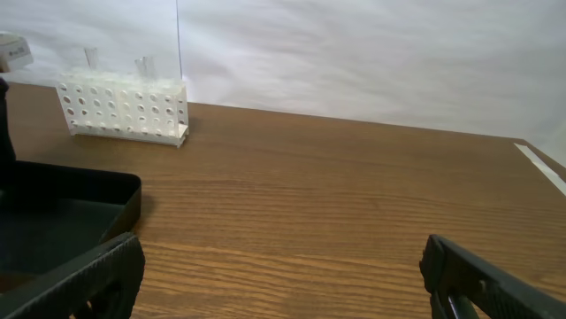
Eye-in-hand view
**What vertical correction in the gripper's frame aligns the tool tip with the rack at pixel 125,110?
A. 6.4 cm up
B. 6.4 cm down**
B

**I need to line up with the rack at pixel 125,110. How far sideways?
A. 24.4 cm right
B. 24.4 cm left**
B

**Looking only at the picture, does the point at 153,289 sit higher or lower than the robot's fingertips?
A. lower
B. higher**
A

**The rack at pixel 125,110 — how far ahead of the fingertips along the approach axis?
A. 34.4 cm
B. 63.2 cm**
A

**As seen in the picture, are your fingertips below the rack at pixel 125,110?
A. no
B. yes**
B

